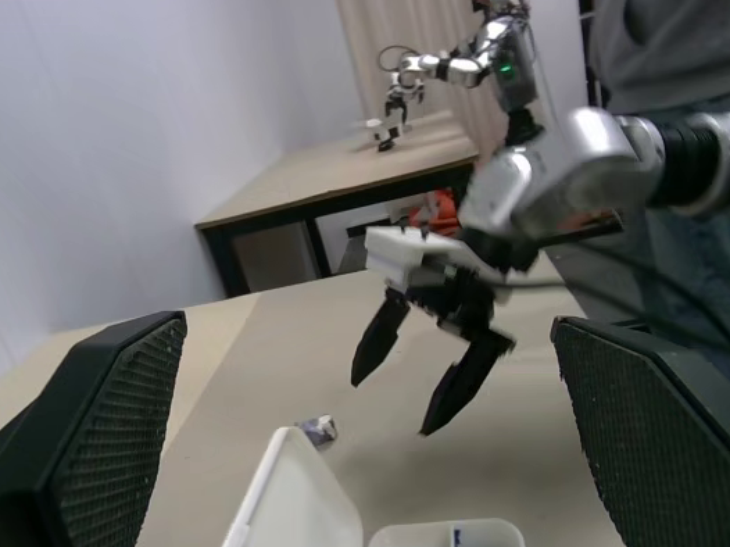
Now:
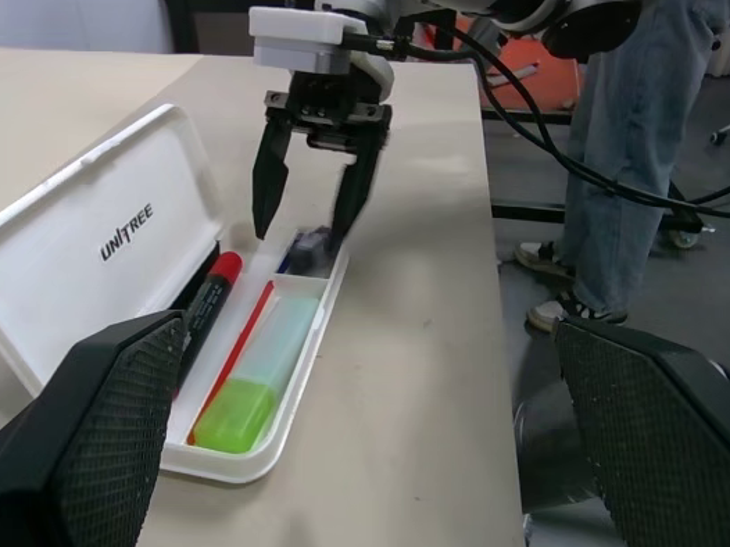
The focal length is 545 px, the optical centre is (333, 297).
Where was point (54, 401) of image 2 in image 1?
on the gripper
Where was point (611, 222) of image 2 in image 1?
[711, 333]
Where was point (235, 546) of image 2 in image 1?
out of view
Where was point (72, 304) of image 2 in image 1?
out of view
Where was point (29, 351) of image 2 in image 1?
out of view
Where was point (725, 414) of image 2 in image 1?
on the gripper
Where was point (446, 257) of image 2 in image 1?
hidden
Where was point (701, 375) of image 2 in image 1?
on the gripper
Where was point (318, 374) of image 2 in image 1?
out of view
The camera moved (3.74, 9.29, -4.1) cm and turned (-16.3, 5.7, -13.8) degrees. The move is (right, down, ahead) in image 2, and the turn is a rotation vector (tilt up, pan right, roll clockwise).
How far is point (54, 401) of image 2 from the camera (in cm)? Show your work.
In image 1: it moves with the camera, so can't triangulate
Estimated depth ≈ 6.5 cm
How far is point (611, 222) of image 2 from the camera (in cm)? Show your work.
In image 1: (711, 333)
Lens distortion: too large to triangulate
Estimated depth ≈ 120.5 cm
